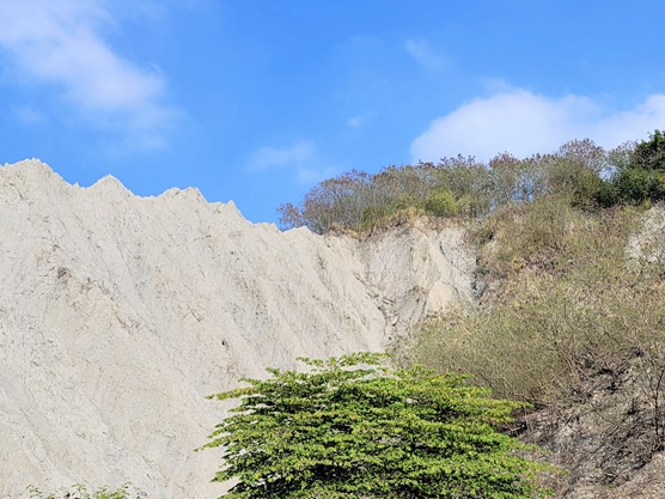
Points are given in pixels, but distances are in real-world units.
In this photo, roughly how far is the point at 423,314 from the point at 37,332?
20449 mm

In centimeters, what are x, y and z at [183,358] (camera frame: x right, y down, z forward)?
(-469, 343, 2877)

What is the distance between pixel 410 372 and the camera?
17.5m

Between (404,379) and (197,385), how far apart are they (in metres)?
12.3

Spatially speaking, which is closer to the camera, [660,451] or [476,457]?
[476,457]

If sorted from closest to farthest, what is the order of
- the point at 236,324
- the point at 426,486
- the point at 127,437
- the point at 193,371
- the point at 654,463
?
1. the point at 426,486
2. the point at 654,463
3. the point at 127,437
4. the point at 193,371
5. the point at 236,324

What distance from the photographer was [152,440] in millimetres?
22868

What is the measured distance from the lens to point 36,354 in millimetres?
23494

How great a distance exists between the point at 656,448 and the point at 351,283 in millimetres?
24635

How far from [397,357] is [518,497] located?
15.9 m

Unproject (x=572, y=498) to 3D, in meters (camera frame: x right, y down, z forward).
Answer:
(5.01, 5.23, 19.62)

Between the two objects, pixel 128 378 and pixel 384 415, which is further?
pixel 128 378

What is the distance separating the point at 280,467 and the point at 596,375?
9993 mm

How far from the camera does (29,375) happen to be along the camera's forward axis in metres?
22.6

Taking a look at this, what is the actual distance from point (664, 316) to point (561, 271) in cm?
1551

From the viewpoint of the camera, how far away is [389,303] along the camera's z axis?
43221 mm

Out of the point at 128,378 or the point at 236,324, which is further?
the point at 236,324

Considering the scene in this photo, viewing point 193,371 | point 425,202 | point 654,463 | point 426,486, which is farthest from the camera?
point 425,202

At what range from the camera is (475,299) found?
1711 inches

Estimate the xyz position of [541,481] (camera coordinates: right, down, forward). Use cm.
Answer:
(466, 521, 2092)

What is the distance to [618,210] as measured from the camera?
41620 millimetres

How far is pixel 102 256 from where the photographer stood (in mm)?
30024

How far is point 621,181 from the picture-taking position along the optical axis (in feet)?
141
